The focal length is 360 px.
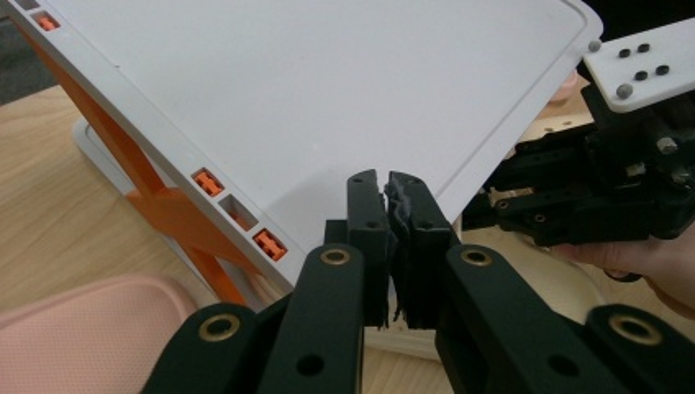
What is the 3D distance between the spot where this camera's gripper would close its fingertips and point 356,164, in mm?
19

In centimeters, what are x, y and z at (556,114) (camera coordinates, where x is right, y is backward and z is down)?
(25.7, -43.6, -10.2)

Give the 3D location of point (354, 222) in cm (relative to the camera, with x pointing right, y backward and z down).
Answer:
(0.2, -7.8, 0.5)

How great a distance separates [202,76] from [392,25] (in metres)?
0.090

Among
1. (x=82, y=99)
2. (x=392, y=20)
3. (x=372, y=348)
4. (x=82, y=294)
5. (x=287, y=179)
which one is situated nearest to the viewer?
(x=287, y=179)

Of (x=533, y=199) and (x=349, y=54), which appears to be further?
(x=533, y=199)

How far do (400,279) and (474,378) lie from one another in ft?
0.083

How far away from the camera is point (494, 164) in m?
0.134

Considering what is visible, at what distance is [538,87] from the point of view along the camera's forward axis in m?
0.165

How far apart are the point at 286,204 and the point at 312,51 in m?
0.071

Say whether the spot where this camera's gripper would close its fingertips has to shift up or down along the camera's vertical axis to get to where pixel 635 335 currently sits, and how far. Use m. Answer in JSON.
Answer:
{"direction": "down", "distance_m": 0.020}

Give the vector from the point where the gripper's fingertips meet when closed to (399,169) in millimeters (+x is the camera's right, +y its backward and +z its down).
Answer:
(8, -15, -12)

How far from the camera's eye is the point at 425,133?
13.7 cm

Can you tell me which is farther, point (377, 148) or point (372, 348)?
point (372, 348)

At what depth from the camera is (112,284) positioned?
22.0 centimetres

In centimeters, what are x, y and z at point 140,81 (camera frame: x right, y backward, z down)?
(-6.9, -11.8, -3.9)

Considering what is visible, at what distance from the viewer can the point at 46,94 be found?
299 mm

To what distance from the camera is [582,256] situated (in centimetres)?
20.1

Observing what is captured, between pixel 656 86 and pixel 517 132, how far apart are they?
6.4 cm

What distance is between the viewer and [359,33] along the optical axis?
0.514ft

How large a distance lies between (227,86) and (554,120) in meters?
0.320

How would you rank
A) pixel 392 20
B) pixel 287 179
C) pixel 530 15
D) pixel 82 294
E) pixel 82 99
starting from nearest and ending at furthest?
pixel 287 179
pixel 82 99
pixel 392 20
pixel 530 15
pixel 82 294

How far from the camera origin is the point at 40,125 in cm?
28.4

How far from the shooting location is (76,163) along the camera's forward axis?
27.5 cm

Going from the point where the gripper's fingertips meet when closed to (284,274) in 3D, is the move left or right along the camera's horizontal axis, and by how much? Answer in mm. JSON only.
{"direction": "left", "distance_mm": 27}

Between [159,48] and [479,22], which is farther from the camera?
[479,22]

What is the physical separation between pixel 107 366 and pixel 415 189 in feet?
0.763
